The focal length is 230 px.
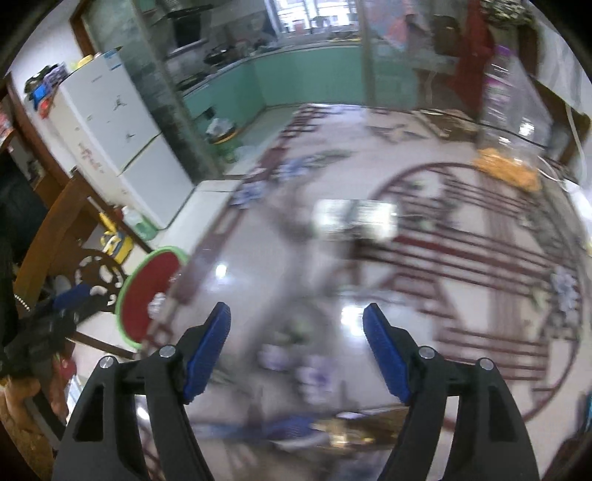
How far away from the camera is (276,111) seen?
237.5cm

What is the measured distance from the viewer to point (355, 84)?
1887mm

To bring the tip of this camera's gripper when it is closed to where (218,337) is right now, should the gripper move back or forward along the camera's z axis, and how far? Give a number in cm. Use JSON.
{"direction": "back", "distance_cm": 3.3}

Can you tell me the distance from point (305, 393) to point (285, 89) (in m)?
2.859

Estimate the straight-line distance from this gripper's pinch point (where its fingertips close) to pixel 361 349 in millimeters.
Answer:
128

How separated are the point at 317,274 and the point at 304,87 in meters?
2.630

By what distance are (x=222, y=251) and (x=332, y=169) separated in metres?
0.230

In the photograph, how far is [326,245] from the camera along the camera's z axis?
0.295m

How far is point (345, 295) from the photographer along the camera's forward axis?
9.92 inches

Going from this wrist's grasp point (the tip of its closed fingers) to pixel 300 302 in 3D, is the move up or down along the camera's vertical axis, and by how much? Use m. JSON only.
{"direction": "down", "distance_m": 0.025}

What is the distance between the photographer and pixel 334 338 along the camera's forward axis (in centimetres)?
22.8

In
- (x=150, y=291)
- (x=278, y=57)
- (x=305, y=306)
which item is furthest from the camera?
(x=278, y=57)

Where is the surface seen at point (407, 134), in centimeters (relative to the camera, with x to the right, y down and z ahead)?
(24.0, -25.0, 40.6)

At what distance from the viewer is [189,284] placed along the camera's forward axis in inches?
12.17

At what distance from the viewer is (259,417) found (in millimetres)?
192

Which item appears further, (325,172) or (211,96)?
(211,96)

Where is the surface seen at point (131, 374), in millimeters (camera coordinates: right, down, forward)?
(-64, 48, 60)

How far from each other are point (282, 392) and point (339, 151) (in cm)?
40.6

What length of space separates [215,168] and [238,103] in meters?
0.922

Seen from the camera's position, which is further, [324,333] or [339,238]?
[339,238]

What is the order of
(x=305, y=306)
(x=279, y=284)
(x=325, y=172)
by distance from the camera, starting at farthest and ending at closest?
(x=325, y=172) → (x=279, y=284) → (x=305, y=306)

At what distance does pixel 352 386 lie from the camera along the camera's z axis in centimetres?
19.5

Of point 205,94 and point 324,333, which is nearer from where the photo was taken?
point 324,333

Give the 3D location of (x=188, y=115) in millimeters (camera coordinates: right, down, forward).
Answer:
(-795, -987, 1325)

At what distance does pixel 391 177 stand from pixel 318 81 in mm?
2392

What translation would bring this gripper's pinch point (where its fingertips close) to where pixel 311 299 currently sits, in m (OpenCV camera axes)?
(0.016, 0.022, 0.130)

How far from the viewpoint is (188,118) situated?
1.342m
